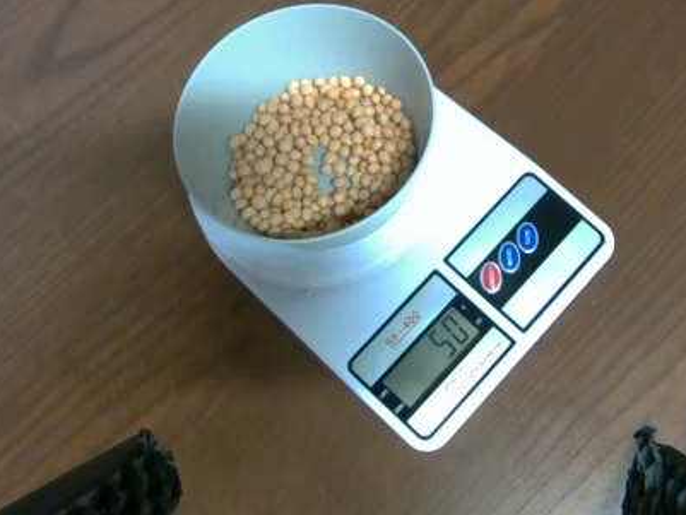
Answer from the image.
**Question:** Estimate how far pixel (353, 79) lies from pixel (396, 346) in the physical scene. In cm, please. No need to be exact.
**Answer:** 14 centimeters

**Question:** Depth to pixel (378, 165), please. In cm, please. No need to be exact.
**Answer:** 28 centimeters

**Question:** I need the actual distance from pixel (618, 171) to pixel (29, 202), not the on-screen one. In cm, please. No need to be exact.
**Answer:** 36 centimeters

